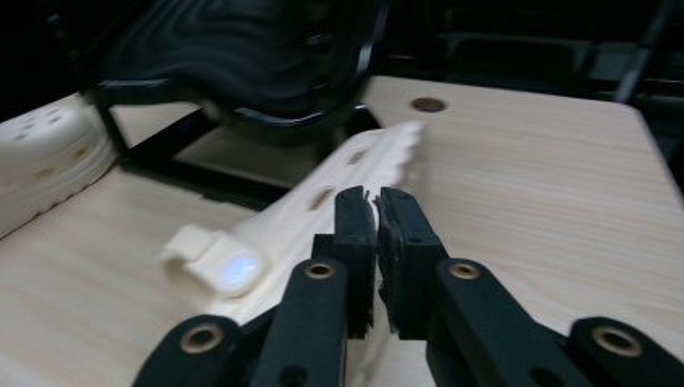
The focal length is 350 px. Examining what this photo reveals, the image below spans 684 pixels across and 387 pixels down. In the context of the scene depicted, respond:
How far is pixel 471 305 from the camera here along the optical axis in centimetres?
6.0

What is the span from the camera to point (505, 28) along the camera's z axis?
1341 millimetres

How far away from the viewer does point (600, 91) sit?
1.464 meters

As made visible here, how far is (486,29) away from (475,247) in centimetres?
136.3

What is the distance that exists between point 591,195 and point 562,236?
7.0 centimetres

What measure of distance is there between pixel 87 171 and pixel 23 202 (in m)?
0.060

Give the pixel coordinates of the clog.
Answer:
[315,200]

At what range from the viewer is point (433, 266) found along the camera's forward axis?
0.075 meters

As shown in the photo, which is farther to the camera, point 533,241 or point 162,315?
point 533,241

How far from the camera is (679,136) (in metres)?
1.527

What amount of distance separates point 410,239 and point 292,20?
0.261 meters

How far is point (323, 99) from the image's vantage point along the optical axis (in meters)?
0.230

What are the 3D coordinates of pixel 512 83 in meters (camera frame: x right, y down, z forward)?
(0.523, -0.338, 1.068)

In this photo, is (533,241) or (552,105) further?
(552,105)

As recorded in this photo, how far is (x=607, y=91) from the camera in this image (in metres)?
1.461

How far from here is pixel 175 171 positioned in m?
0.359

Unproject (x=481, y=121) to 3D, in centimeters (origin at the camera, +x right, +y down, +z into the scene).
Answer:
(17.4, -8.9, 43.5)

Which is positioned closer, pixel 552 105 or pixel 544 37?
pixel 552 105
